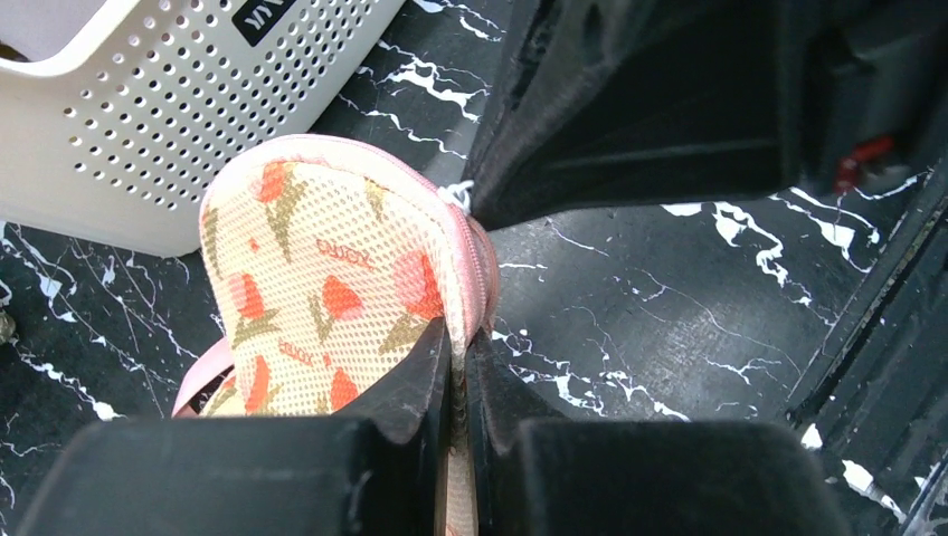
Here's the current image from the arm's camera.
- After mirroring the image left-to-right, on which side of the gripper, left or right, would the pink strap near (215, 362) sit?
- right
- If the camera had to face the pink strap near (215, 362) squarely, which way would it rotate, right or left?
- left
